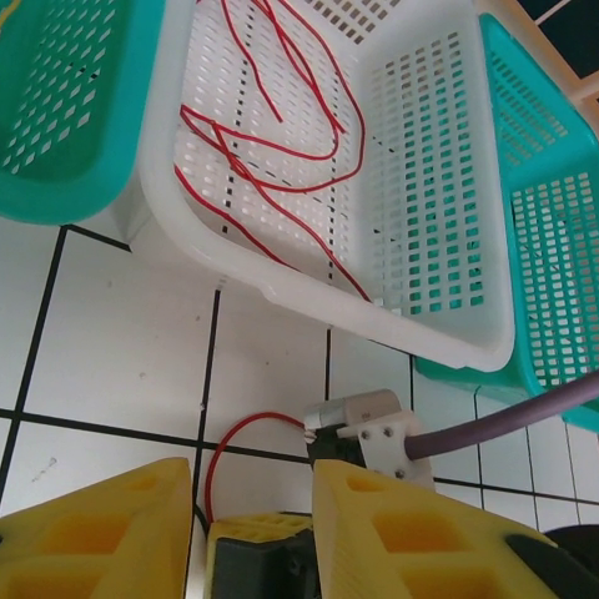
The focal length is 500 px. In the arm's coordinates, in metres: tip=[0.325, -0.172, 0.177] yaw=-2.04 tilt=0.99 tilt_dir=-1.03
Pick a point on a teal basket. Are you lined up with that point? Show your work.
Teal basket: at (41, 152)
Where the gripper would land if it went straight down: (11, 474)
Offset right in the picture ≈ -0.022 m, ignoring height (the point only appears right of the landing spot because of the viewpoint)
Offset up in the picture ≈ 0.123 m
Picture right, in the arm's axes = (cos(yaw), sin(yaw)) = (cos(-2.04), sin(-2.04)) = (-0.452, -0.892)
Picture up, in the arm's axes = (-sin(yaw), cos(yaw)) = (0.892, -0.452)
Move = offset right × picture right + offset up × picture up = -0.022 × (-0.452, -0.892) + 0.123 × (0.892, -0.452) = (0.120, -0.036) m
Goal = tip + move = (0.325, -0.172) + (0.120, -0.036) = (0.445, -0.208) m
Length of the move = √(0.120² + (-0.036)²) = 0.125 m
Lined up (within 0.02 m)? 0.125 ≥ 0.02, so no
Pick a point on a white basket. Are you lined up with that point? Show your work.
White basket: at (413, 225)
Where the gripper would land if it went straight down: (11, 474)
Offset right in the picture ≈ 0.250 m
Offset up in the picture ≈ 0.181 m
Picture right, in the arm's axes = (cos(yaw), sin(yaw)) = (cos(-2.04), sin(-2.04)) = (-0.452, -0.892)
Picture up, in the arm's axes = (-sin(yaw), cos(yaw)) = (0.892, -0.452)
Move = offset right × picture right + offset up × picture up = 0.250 × (-0.452, -0.892) + 0.181 × (0.892, -0.452) = (0.048, -0.305) m
Goal = tip + move = (0.325, -0.172) + (0.048, -0.305) = (0.373, -0.477) m
Length of the move = √(0.048² + (-0.305)²) = 0.309 m
Lined up (within 0.02 m)? 0.309 ≥ 0.02, so no
